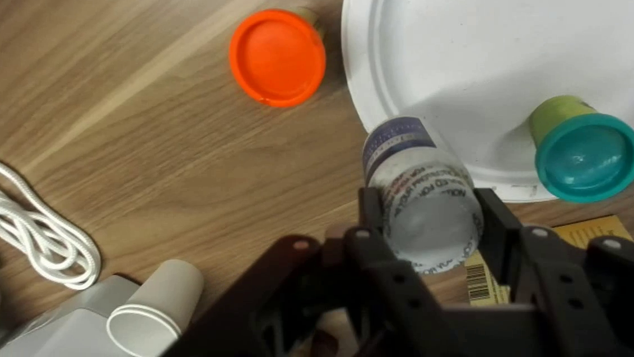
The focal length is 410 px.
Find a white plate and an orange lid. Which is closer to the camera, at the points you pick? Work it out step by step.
White plate: at (483, 32), depth ≈ 24.5 cm
Orange lid: at (276, 52), depth ≈ 21.5 cm
Depths: 21.5 < 24.5
Closer: orange lid
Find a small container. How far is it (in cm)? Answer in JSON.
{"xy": [588, 144], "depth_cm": 21.6}
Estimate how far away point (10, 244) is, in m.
0.383
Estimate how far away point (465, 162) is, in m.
0.282
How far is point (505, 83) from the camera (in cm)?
25.9
